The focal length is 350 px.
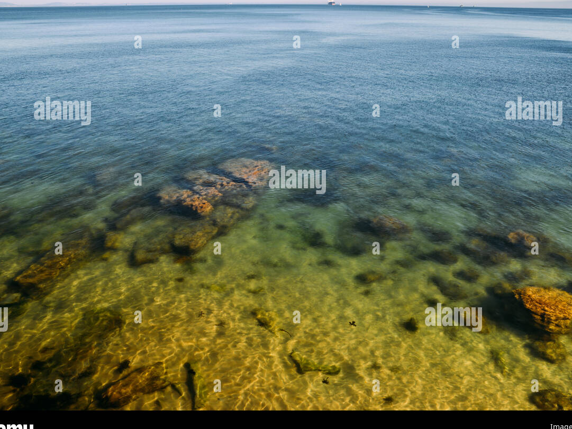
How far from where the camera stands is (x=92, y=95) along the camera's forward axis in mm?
51006

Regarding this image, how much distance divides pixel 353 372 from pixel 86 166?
1134 inches

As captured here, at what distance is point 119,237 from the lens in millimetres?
22648

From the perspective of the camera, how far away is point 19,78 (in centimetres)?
5794

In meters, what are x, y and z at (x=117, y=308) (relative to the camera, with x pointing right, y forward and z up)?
(-8.15, 17.50, -4.53)

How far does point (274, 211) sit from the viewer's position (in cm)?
2581

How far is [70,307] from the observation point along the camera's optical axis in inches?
688

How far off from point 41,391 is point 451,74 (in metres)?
72.0

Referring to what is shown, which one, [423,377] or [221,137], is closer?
[423,377]

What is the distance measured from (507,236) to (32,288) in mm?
27668

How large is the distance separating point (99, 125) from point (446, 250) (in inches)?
1527

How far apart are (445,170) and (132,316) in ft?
89.4

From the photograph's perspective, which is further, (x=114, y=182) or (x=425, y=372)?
(x=114, y=182)

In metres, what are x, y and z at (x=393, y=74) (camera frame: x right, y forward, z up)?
(20.06, 64.13, 26.16)

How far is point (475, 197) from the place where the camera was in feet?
88.2

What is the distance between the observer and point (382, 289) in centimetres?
1873

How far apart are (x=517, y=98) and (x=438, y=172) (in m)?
30.3

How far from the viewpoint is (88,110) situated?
4515 cm

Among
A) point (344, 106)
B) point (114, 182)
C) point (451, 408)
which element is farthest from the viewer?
point (344, 106)

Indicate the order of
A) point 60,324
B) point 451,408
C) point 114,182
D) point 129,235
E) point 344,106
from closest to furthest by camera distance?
point 451,408 < point 60,324 < point 129,235 < point 114,182 < point 344,106

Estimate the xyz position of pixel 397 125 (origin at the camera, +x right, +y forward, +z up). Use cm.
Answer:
(1328, 4119, 1062)

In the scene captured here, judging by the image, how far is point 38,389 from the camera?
1362cm
